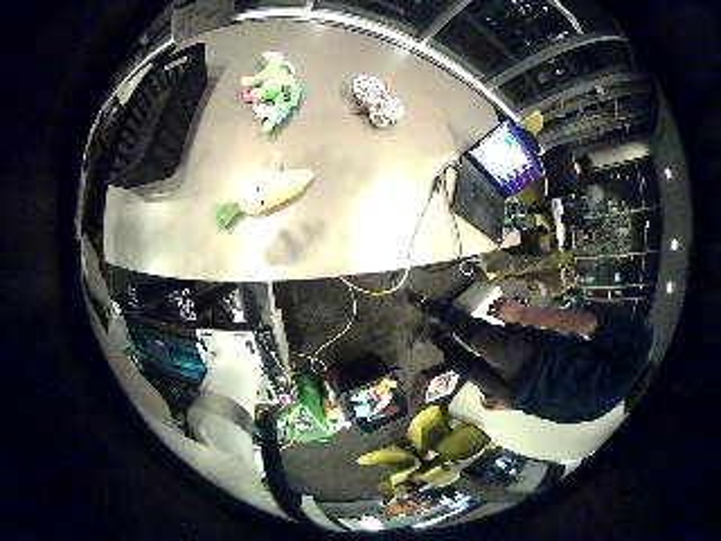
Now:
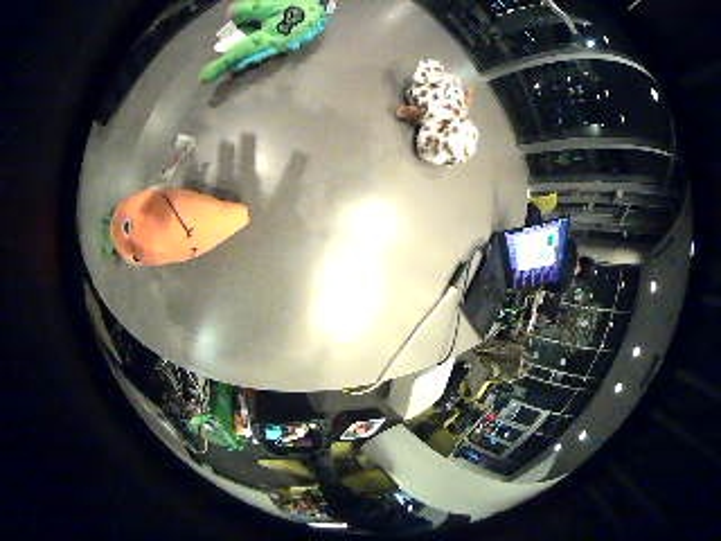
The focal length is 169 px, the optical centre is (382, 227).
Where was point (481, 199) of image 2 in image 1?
[437, 135]
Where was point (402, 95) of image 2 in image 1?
[354, 101]
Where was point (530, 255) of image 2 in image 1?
[500, 160]
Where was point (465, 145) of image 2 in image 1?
[393, 111]
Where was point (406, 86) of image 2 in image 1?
[354, 96]
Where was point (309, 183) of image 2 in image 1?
[330, 156]
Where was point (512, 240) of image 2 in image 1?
[478, 154]
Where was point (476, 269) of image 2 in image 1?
[454, 181]
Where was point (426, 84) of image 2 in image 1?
[362, 90]
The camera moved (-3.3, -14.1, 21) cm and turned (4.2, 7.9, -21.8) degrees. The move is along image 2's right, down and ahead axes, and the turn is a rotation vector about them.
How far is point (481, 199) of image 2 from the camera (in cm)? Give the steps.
In image 1: (437, 135)
Lens distortion: too large to triangulate
Depth by eye ≈ 40.4 cm
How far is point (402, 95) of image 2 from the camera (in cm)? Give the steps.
In image 1: (354, 101)
Lens distortion: too large to triangulate
Depth by eye ≈ 23.5 cm
